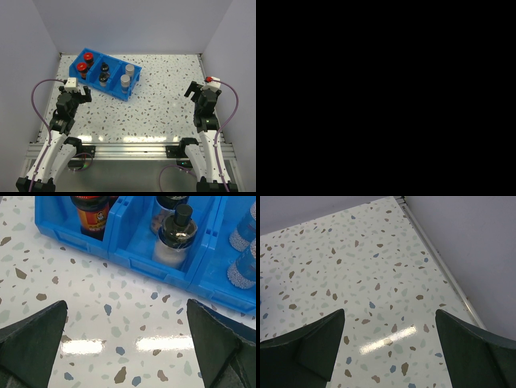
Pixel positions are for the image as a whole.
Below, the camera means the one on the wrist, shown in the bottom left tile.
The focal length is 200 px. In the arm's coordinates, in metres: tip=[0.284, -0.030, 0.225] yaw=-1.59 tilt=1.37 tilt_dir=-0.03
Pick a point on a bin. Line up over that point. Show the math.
Bin: pixel (156, 264)
Going straight down, the gripper lands at: (126, 349)
Offset right in the image ≈ 0.048 m
Offset up in the image ≈ 0.130 m
Image right, in the arm's axes = (cos(yaw), sin(yaw)) = (cos(-1.59), sin(-1.59)) = (-0.019, -1.000)
Image up, in the arm's axes = (-sin(yaw), cos(yaw)) = (1.000, -0.019)
Move = offset right * image right + offset up * image up = 0.048 * (-0.019, -1.000) + 0.130 * (1.000, -0.019) = (0.129, -0.050) m
New position = tip + move = (0.284, -0.030) + (0.129, -0.050) = (0.413, -0.080) m
Distance to move = sqrt(0.129^2 + (-0.050)^2) = 0.138 m
Lined up before moving (within 0.02 m)? 0.138 >= 0.02, so no
